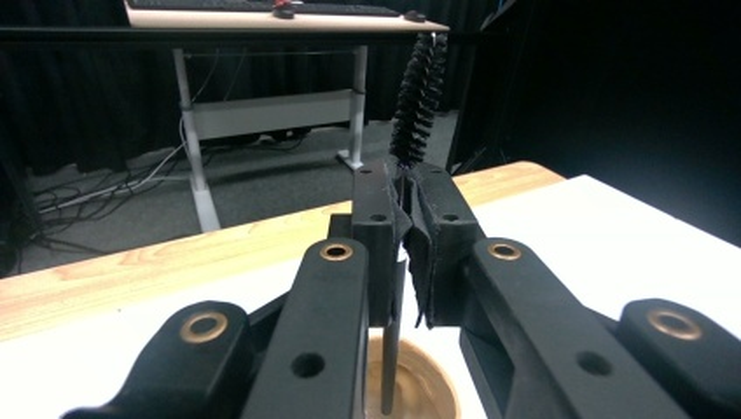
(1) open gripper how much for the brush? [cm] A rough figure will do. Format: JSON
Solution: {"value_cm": 1}
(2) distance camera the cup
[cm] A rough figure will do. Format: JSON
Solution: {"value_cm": 19}
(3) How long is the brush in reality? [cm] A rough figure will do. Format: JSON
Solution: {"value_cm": 4}
